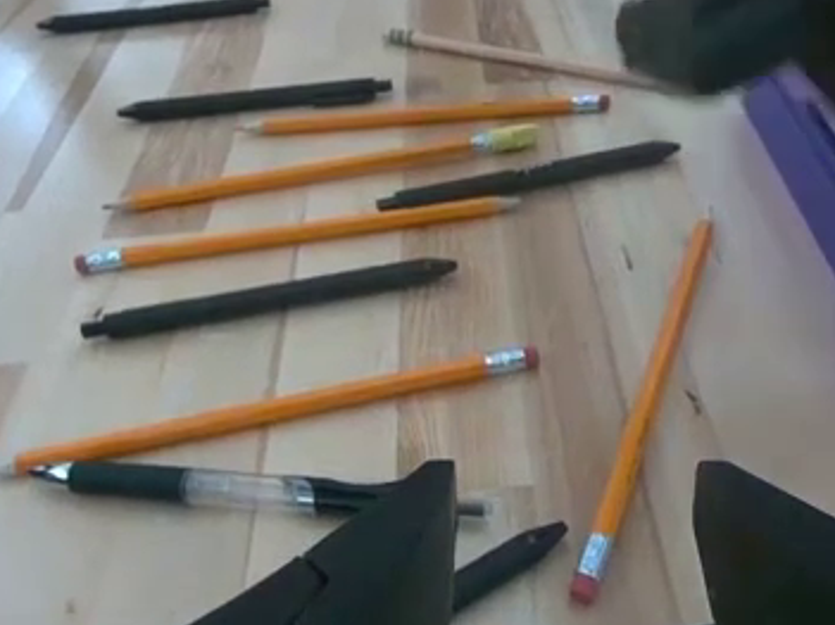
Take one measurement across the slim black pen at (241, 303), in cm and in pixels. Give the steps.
Real size ≈ 14.3 cm
Opposite edges: (81, 332), (456, 265)
Size in the image = √((456 - 81)² + (332 - 265)²) = 381 px
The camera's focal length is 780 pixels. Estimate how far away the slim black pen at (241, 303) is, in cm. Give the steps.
Distance = focal length · real size / size in the image = 780 · 14.3 / 381 = 29.3 cm
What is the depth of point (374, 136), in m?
0.386
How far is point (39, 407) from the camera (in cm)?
26.9
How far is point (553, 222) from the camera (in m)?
0.335
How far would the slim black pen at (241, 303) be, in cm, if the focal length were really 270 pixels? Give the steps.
Distance = focal length · real size / size in the image = 270 · 14.3 / 381 = 10.1 cm
